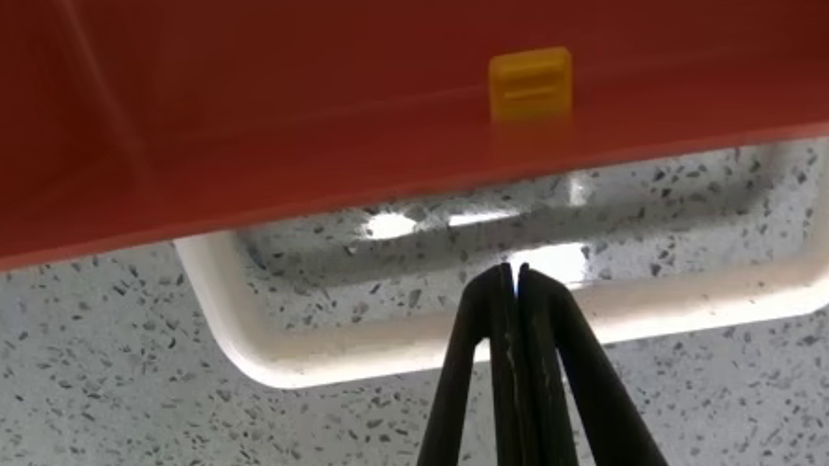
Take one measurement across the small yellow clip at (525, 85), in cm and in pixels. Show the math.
Real span: about 1.5 cm
Edges: (489, 85), (570, 85)
Span in the image = 570 - 489 = 81 px
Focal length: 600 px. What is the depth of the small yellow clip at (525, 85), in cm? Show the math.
Distance = focal length * real span / span in the image = 600 * 1.5 / 81 = 11.1 cm
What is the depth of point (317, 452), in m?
0.199
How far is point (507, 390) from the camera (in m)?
0.096
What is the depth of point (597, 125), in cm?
10.2
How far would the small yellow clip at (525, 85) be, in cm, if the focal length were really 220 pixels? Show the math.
Distance = focal length * real span / span in the image = 220 * 1.5 / 81 = 4.1 cm
